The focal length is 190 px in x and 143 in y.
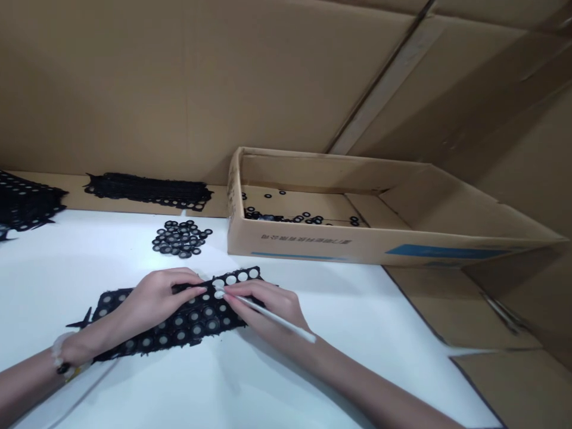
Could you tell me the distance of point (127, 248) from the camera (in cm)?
28.3

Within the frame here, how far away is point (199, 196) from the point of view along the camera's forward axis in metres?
0.46

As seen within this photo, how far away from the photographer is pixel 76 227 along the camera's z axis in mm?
266

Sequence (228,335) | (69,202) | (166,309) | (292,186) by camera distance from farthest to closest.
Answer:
1. (292,186)
2. (69,202)
3. (228,335)
4. (166,309)

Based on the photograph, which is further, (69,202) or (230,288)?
(69,202)

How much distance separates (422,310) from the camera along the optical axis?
415 mm

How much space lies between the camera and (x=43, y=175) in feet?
0.98

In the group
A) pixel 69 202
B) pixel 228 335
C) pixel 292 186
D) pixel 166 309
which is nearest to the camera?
pixel 166 309

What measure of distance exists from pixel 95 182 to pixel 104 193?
0.06 m

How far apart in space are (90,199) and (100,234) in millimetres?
148

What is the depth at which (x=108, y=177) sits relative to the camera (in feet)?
1.25

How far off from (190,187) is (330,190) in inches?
16.31

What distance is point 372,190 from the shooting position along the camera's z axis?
0.67 metres

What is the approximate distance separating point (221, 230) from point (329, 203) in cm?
32.9

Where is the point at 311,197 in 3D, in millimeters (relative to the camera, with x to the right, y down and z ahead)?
(67, -65, 596)

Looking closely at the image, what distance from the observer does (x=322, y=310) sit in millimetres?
351

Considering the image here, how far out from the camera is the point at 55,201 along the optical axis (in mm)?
276

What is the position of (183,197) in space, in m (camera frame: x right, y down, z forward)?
(-0.262, -0.061, 0.439)

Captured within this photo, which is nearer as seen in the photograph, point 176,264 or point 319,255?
point 176,264

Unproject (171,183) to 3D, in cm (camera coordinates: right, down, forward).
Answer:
(-32.1, -12.1, 46.7)

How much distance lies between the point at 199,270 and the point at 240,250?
0.289 ft

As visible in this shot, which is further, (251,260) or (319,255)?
(319,255)

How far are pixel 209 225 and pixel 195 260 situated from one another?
0.377 ft
